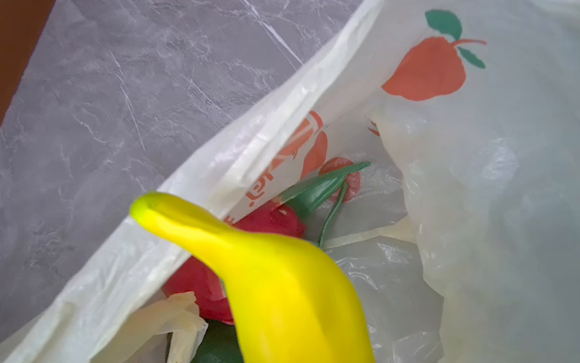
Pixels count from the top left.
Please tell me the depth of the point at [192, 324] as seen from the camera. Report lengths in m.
~0.229 metres.
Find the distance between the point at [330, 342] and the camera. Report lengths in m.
~0.070 metres.
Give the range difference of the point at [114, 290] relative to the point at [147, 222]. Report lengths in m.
~0.036 metres.
